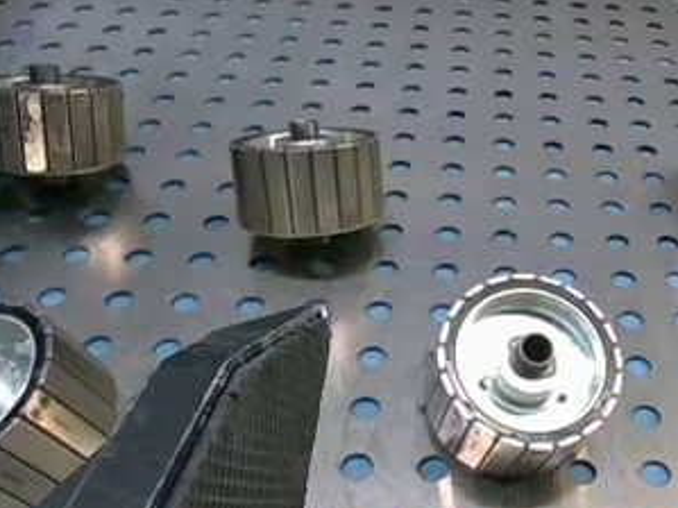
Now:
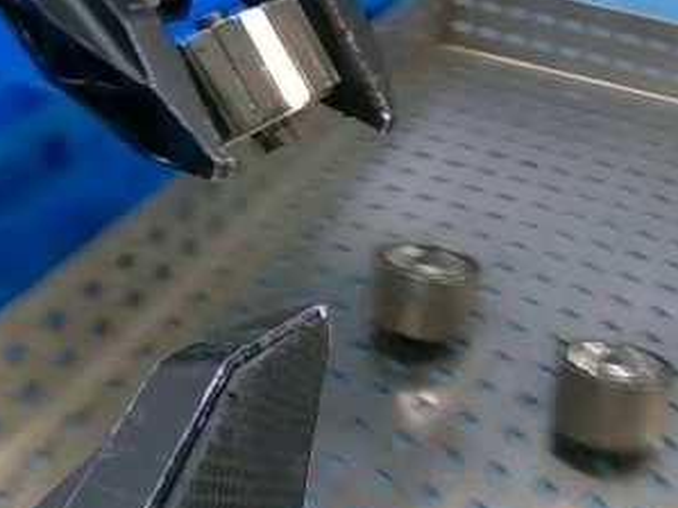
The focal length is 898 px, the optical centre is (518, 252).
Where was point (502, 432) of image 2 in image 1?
[187, 260]
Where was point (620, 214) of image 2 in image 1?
[298, 24]
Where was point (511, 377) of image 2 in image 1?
[190, 203]
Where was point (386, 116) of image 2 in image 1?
moved
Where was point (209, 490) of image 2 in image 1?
on the gripper
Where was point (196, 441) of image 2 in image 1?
on the gripper
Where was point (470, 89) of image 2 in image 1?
out of view
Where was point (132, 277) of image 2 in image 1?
out of view
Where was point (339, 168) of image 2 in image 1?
out of view
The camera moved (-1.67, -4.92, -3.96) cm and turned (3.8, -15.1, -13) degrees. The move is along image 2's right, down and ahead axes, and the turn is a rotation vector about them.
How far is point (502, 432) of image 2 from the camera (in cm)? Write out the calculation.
Same point in image 1: (187, 260)
Lens distortion: small
Corrected for the turn = (187, 260) rotated by (-3.8, 15.1, 13) degrees = (435, 273)
Parallax in y = 273 - 432 = -159 px
Pixels from centre = 273 - 252 = 21 px
Depth = (focal length * move down - pixels from centre * move ahead) / parallax = (898 * (-4.92) - 21 * (-3.96)) / (-159) = (-4418.16 - (-83.16)) / (-159) = -4335 / (-159) = 27.3 cm
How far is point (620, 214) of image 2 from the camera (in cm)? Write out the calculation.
Same point in image 1: (298, 24)
Lens distortion: small
Corrected for the turn = (298, 24) rotated by (-3.8, 15.1, 13) degrees = (586, 75)
Parallax in y = 75 - 214 = -139 px
Pixels from centre = 75 - 252 = -177 px
Depth = (focal length * move down - pixels from centre * move ahead) / parallax = (898 * (-4.92) - (-177) * (-3.96)) / (-139) = (-4418.16 - 700.92) / (-139) = -5119.08 / (-139) = 36.8 cm
